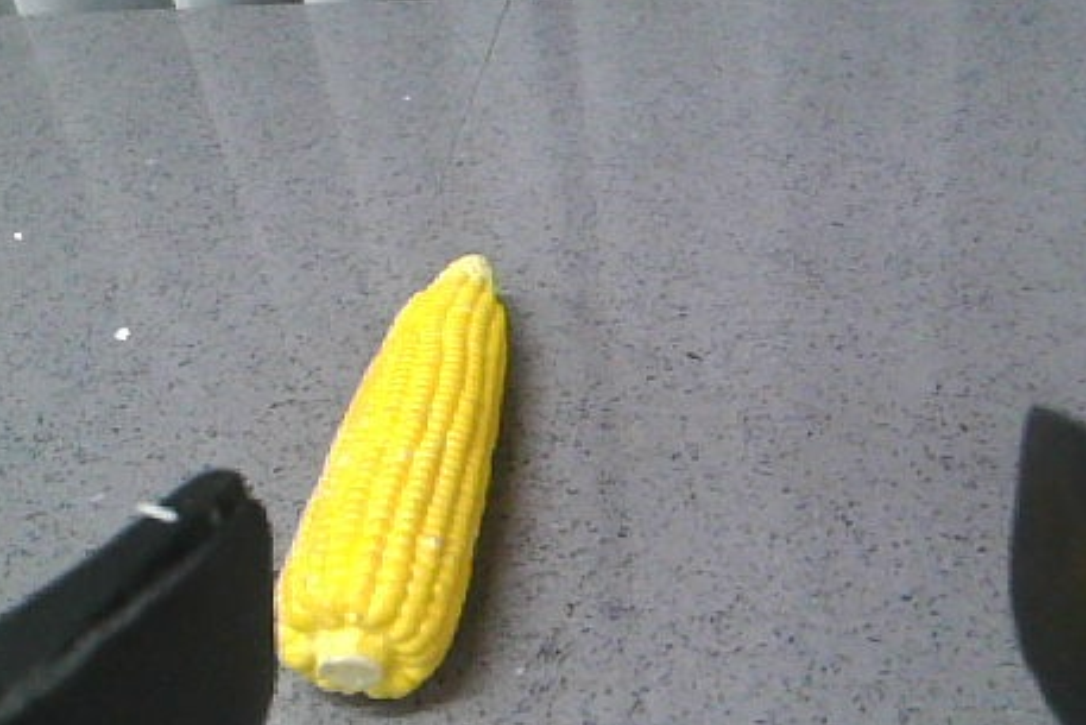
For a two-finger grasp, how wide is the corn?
4.8 cm
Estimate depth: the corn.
30.7 cm
